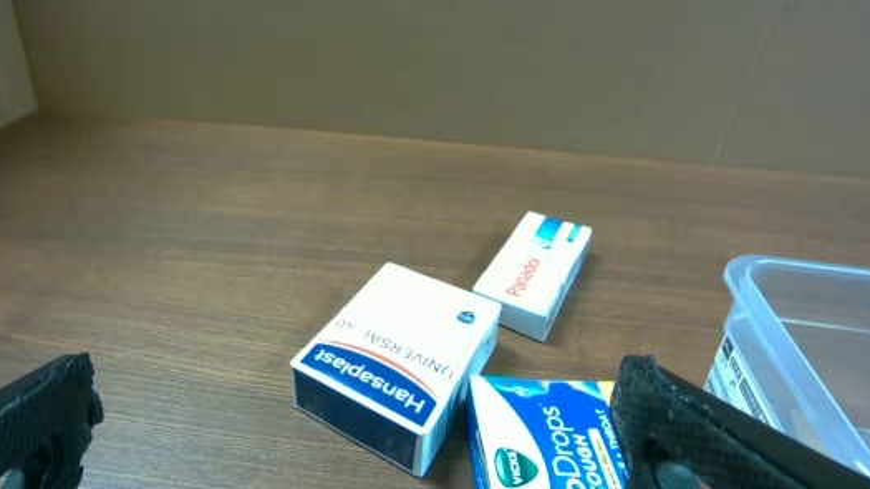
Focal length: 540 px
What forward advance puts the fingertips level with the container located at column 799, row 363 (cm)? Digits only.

8

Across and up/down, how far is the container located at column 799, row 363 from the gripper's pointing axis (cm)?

right: 16 and down: 7

